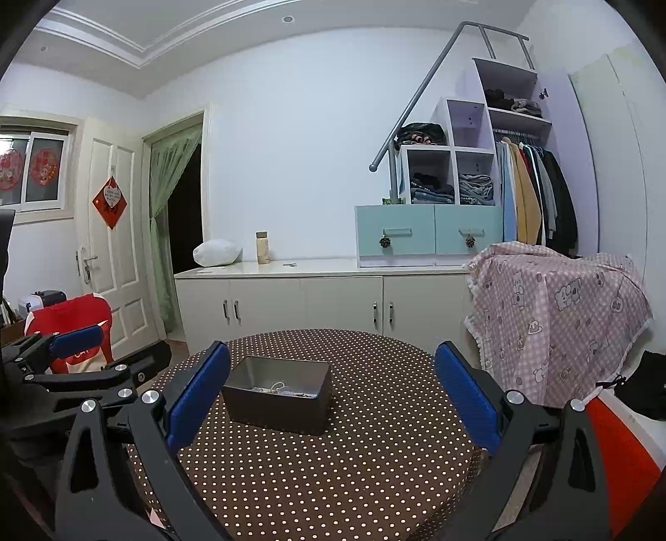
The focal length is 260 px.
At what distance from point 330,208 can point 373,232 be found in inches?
18.48

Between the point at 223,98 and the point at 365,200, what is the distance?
1377mm

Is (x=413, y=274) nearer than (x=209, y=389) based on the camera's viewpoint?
No

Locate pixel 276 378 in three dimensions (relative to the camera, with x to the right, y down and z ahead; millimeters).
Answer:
(-91, 172, 385)

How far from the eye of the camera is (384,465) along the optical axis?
0.23 metres

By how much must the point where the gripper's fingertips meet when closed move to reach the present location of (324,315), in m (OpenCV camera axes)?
(-0.035, 0.161, 1.033)

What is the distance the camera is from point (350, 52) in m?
1.31

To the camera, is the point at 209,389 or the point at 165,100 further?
the point at 165,100

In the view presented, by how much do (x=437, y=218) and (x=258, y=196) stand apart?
44.09 inches

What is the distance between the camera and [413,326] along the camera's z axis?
110.6 centimetres

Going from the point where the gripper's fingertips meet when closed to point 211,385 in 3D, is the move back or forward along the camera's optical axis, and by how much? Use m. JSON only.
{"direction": "back", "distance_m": 0.039}

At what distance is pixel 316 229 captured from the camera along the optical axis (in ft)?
5.16

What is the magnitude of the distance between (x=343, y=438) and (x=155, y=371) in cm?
25.7

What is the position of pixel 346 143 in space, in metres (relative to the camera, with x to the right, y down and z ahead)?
(0.087, -0.790, 1.447)

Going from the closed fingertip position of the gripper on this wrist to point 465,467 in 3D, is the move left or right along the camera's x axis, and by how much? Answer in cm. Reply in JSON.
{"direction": "right", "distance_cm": 15.2}

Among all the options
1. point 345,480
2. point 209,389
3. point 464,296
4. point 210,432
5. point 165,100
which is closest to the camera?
point 209,389

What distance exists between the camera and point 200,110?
1.57 m

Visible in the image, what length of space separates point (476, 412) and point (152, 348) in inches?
6.62

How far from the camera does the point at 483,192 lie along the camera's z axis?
109.8cm

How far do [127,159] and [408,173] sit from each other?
2.21m

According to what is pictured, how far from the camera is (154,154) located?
1.85 meters

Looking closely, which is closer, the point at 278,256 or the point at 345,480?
the point at 345,480

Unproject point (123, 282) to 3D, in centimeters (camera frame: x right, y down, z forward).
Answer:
(-168.9, 8.6, 157.5)

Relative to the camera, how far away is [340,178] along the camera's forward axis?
1.49 m

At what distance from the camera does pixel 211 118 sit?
5.140ft

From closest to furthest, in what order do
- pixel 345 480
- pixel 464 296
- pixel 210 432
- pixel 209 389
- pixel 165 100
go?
1. pixel 209 389
2. pixel 345 480
3. pixel 210 432
4. pixel 464 296
5. pixel 165 100

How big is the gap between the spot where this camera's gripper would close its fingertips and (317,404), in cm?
19.5
